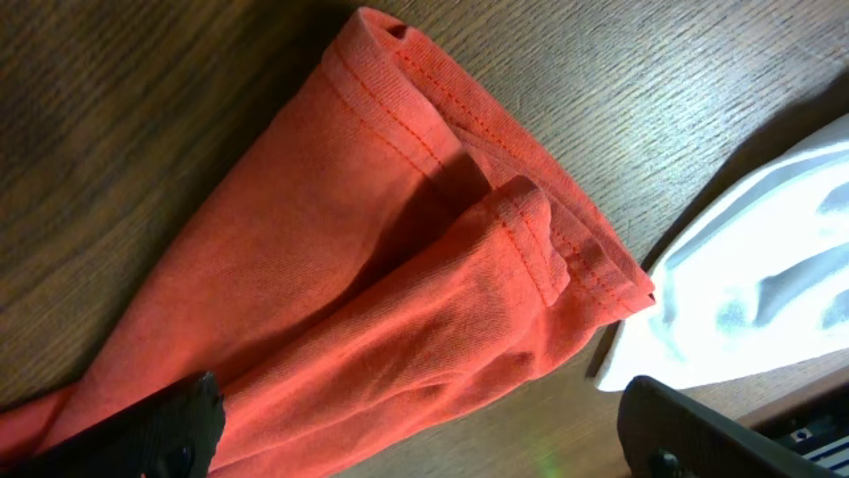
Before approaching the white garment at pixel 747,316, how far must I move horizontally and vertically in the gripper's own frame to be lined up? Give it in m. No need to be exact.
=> Right by 0.15 m, down by 0.04 m
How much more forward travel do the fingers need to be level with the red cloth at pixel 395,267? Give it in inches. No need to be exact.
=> 2 in
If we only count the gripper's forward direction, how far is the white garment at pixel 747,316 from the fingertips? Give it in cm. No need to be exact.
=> 9 cm
